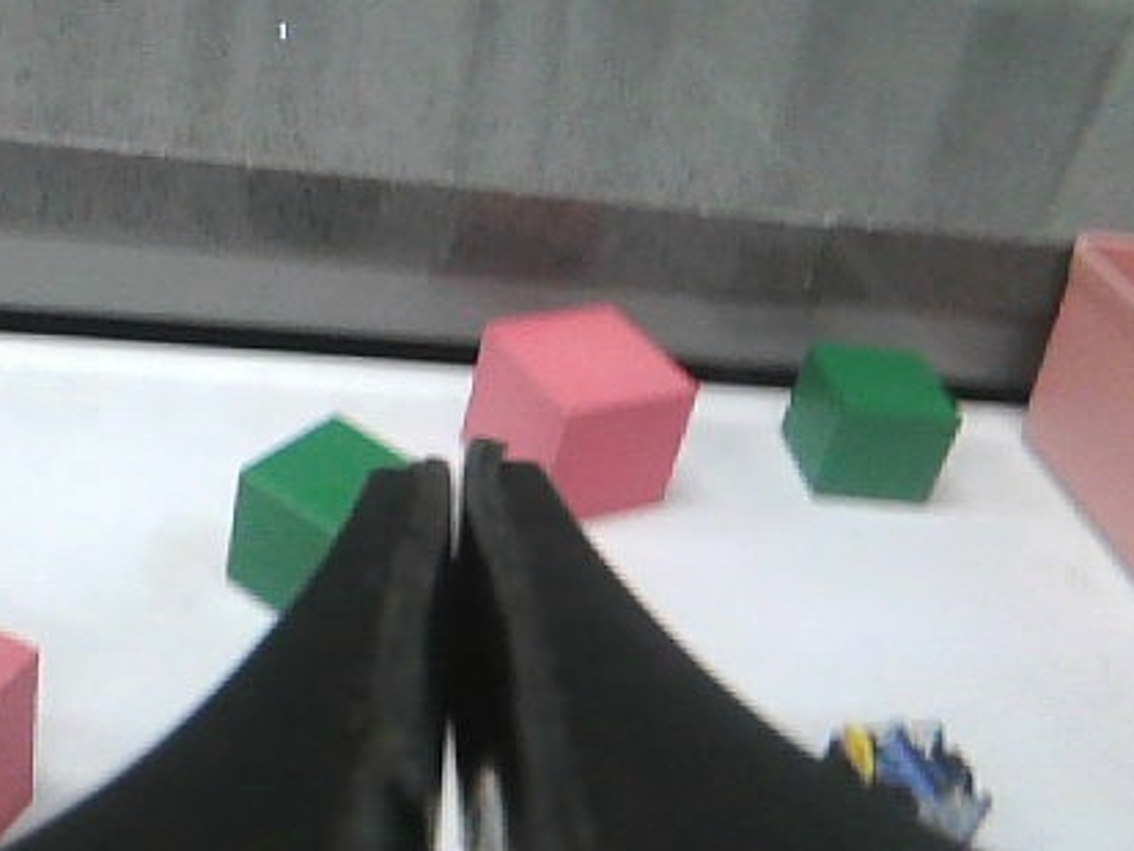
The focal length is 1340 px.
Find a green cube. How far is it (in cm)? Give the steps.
Location: (869, 426)
Opposite edges: (787, 414), (956, 430)
Apparent size = sqrt((956 - 787)^2 + (430 - 414)^2) = 170 px
Physical size: about 6.9 cm
Depth = focal length * physical size / apparent size = 1340 * 6.9 / 170 = 54.4 cm
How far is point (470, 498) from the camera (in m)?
0.111
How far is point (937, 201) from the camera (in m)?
0.610
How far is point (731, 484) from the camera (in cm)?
55.2
